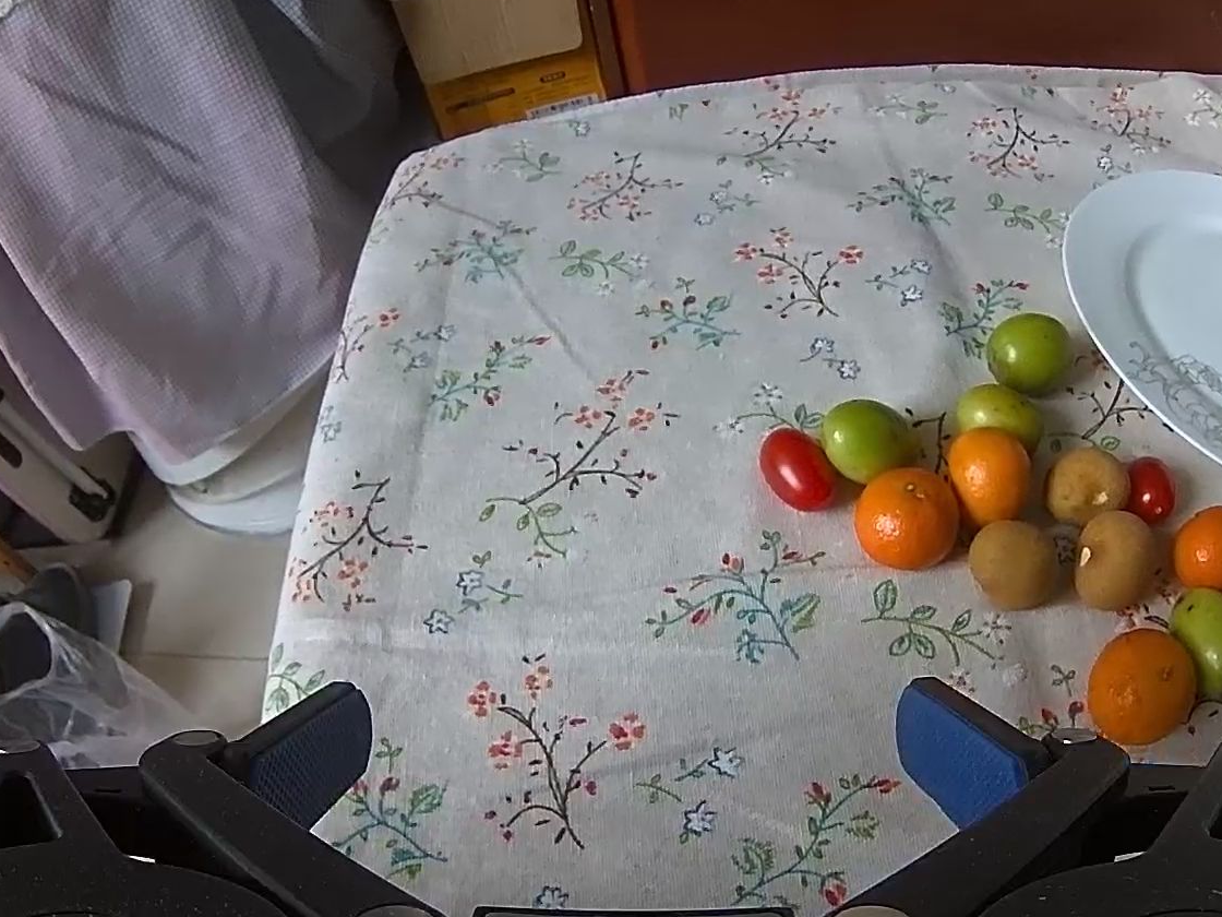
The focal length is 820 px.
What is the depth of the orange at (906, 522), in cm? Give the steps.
Physical size ≈ 3.0 cm
Opposite edges: (906, 467), (906, 569)
Size in the image = 569 - 467 = 102 px
Depth = focal length · physical size / size in the image = 820 · 3.0 / 102 = 24.1 cm
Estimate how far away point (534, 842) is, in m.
0.213
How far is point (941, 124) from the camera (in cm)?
36.9
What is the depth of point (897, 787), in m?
0.207
